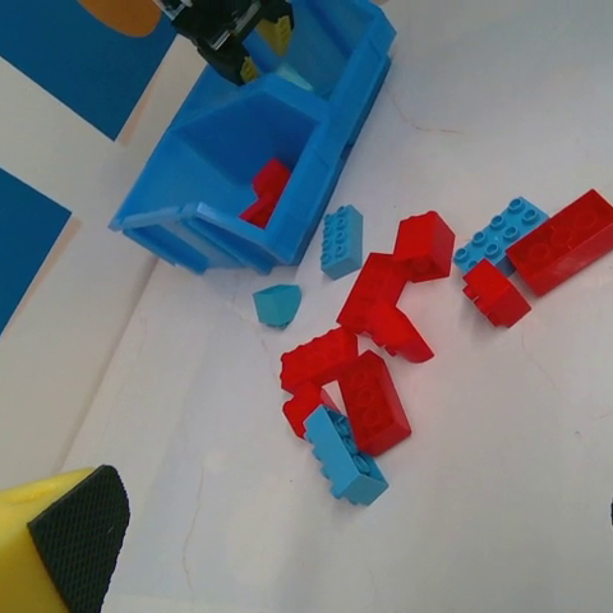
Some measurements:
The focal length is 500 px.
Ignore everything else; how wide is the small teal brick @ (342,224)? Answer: Looks like 0.034 m.
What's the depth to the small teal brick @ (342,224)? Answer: 0.445 m, roughly.
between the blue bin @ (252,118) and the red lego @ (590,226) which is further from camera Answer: The blue bin lies farther out.
